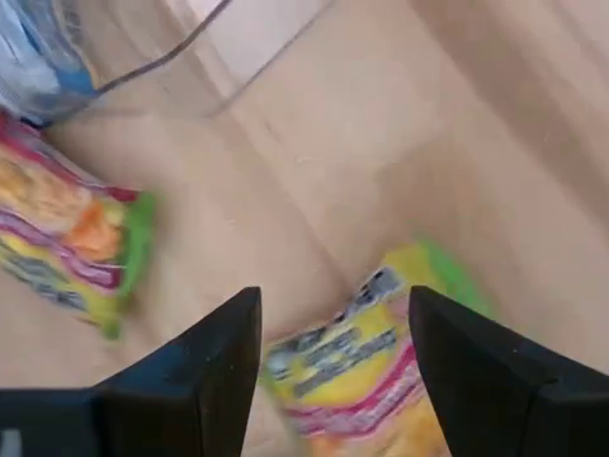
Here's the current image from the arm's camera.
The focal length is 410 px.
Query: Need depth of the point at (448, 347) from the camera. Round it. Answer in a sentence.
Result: I'd estimate 8 centimetres.
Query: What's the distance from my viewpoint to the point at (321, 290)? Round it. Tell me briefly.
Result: Roughly 25 centimetres from the viewpoint.
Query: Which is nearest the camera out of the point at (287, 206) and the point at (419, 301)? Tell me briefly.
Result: The point at (419, 301), it seems.
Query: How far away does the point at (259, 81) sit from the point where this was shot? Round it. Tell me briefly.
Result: Around 24 centimetres.
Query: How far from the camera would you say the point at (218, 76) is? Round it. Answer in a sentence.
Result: It's 25 centimetres away.
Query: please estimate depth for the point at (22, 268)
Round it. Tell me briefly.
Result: Maybe 27 centimetres.
